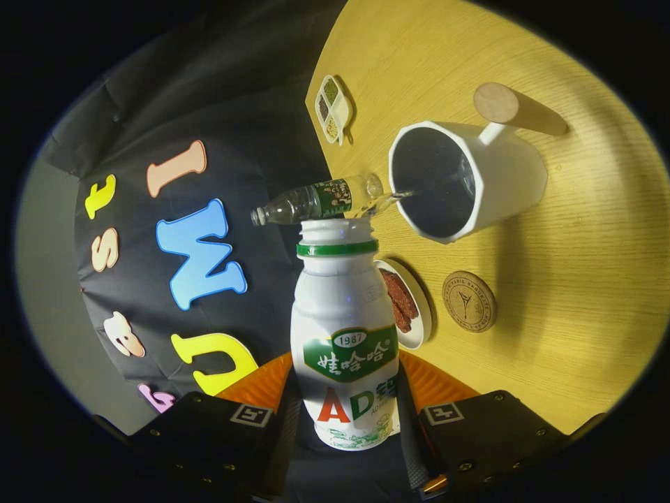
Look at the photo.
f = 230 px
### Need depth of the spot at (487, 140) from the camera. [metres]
0.088 m.

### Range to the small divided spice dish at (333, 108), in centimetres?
Looks like 37.6 cm.

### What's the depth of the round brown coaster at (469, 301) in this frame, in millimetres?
Roughly 250 mm.

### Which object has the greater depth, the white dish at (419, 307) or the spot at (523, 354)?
Probably the white dish at (419, 307).

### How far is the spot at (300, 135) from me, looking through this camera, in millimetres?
The camera is 734 mm from the spot at (300, 135).

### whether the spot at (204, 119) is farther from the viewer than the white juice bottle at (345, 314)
Yes.

